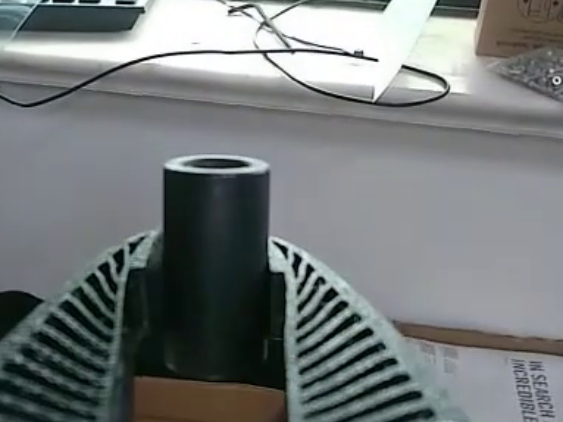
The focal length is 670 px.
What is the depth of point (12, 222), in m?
0.602
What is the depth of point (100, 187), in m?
0.566
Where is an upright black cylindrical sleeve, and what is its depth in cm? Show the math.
Position in the image: (218, 218)
Edge pixels: (164, 267), (268, 269)
Apparent size = sqrt((268 - 164)^2 + (269 - 267)^2) = 104 px
Actual size ≈ 2.0 cm
Depth = focal length * actual size / apparent size = 670 * 2.0 / 104 = 12.9 cm
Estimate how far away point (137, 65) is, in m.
0.507
